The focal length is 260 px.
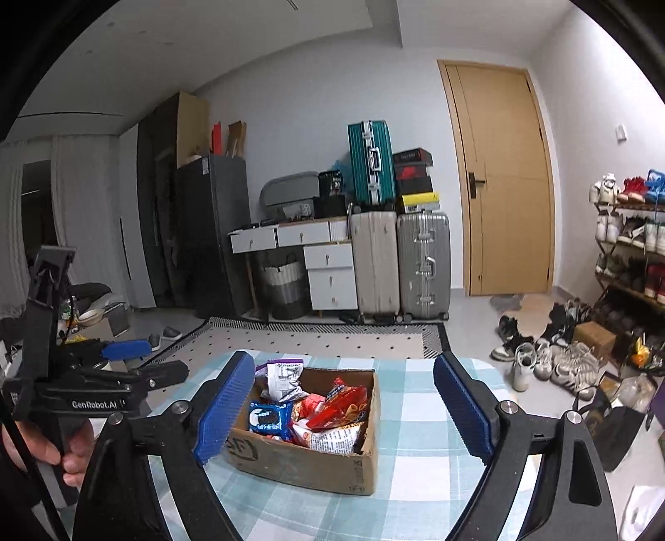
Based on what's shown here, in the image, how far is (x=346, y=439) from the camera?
0.832 ft

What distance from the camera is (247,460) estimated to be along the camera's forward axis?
25.6cm

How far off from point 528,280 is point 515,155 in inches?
44.48

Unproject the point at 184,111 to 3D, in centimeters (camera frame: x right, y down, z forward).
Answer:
(-153.5, -169.7, 164.1)

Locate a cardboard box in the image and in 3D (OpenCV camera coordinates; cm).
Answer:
(304, 462), at (-4.3, 18.7, 22.7)

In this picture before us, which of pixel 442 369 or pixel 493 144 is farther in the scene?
pixel 493 144

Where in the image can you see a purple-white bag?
[285,379]

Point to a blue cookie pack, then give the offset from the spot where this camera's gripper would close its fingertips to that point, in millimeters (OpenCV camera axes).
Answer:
[268, 418], offset (-107, 146, 186)

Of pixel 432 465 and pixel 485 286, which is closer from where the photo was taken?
pixel 432 465

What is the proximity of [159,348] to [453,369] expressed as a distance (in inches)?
83.24

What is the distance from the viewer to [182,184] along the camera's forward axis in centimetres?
177.7

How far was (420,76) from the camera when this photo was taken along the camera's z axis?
156.3cm

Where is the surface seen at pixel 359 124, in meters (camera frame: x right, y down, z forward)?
(0.099, -1.092, 1.454)

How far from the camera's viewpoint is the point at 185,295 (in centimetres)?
220.8

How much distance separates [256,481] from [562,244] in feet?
8.712

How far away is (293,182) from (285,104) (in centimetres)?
79.6

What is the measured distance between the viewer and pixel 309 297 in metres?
2.009

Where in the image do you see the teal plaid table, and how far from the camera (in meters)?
[416,491], 0.231 meters

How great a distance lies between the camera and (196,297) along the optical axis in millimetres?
2108

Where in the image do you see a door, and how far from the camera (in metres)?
[507, 179], 1.699 metres

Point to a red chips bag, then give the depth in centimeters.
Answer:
(343, 402), 27.7 centimeters

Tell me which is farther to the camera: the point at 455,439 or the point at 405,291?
the point at 405,291

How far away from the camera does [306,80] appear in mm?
1722
